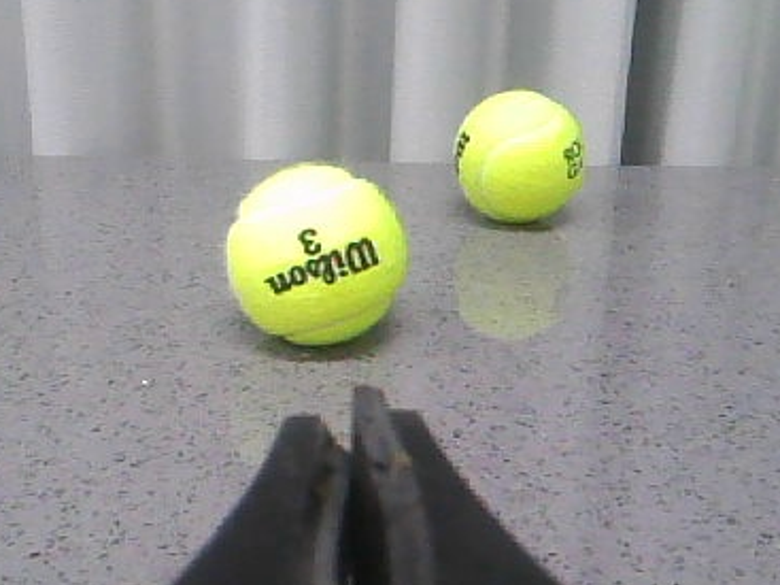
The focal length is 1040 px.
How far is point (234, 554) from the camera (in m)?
0.087
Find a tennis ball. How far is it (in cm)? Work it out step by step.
Location: (317, 237)
Edge pixels: (226, 254), (407, 254)
Apparent size = 407 - 226 = 181 px
Real size: about 6.6 cm
Depth = focal length * real size / apparent size = 1040 * 6.6 / 181 = 37.9 cm
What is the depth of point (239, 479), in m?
0.308
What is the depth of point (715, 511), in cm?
29.6
